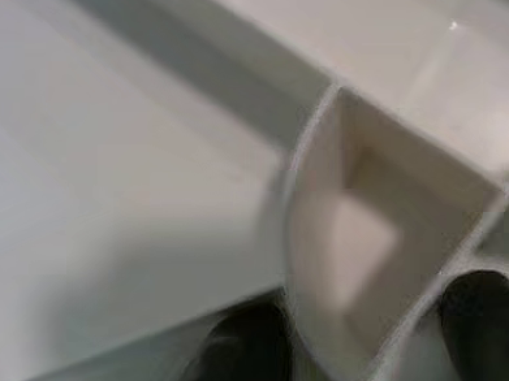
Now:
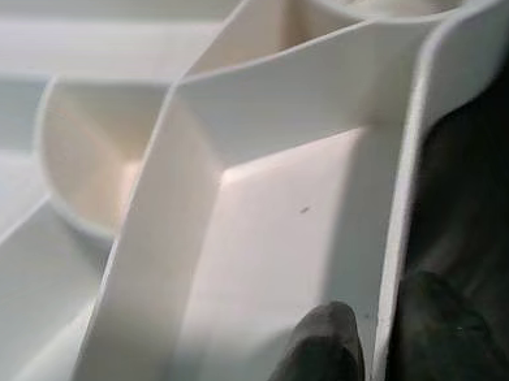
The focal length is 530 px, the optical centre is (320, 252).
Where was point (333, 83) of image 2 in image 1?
out of view
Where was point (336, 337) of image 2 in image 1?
on the gripper
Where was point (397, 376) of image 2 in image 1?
on the gripper
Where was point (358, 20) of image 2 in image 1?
out of view
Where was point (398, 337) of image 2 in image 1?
on the gripper
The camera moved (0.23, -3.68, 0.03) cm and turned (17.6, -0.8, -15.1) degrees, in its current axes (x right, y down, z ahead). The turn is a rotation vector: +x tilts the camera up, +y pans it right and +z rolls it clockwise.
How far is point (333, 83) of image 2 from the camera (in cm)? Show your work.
In image 1: out of view, so can't triangulate
Depth ≈ 13.4 cm
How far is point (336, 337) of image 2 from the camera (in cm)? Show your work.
In image 1: it moves with the camera, so can't triangulate
Depth ≈ 7.7 cm
